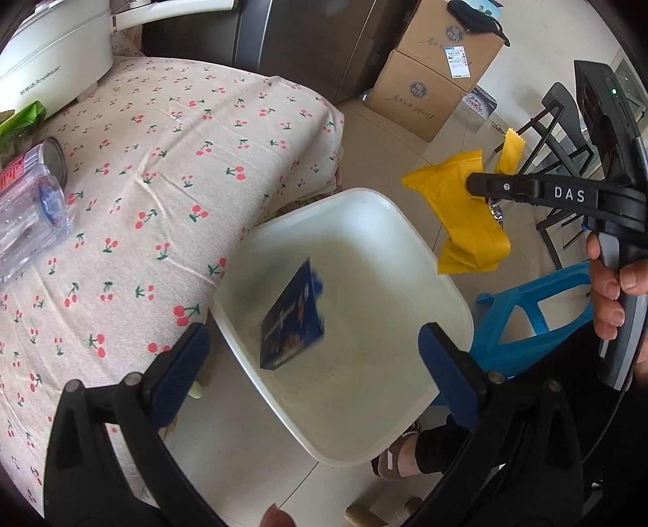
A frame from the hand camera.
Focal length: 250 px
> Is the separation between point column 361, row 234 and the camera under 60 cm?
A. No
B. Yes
B
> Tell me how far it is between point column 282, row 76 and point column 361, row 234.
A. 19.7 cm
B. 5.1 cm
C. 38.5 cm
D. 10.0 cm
C
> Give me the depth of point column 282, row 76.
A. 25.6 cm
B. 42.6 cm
B
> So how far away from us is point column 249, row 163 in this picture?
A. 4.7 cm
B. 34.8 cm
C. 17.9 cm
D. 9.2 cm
C
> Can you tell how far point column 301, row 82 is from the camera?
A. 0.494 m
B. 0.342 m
A
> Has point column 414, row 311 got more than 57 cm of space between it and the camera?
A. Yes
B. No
B
